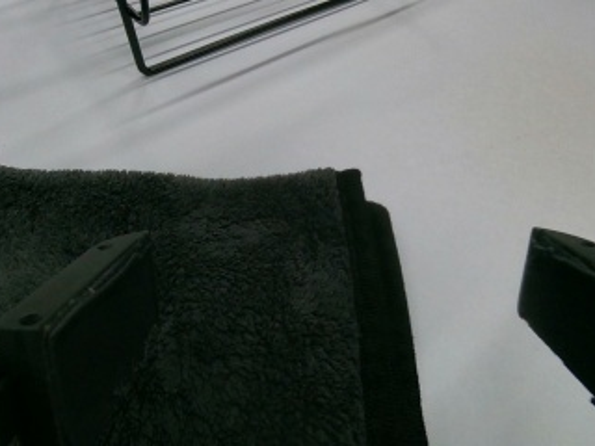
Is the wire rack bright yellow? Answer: No, the wire rack is black.
For this image, determine the depth of the folded black towel located at <209, 307>. Reply in plain English. Answer: Estimated at 13.1 centimeters.
How far is the spot at pixel <47, 296> from the folded black towel located at <209, 307>? Reply in plain English. Answer: Just about 6.7 centimeters.
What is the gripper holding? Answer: The gripper isn't holding anything; its jaws are open, with one over the dark fabric.
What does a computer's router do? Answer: A router passes data between networks, such as between a home network and the internet.
which of the spot at pixel <439, 350> and the spot at pixel <322, 134> does the camera see from farther away
Reply in plain English. Answer: The spot at pixel <322, 134> is further.
camera to the spot at pixel <47, 296> distance pls
Reply in plain English. Answer: Approximately 6.7 centimeters.
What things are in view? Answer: Dark fuzzy cloth, wire rack, white surface, gripper fingers
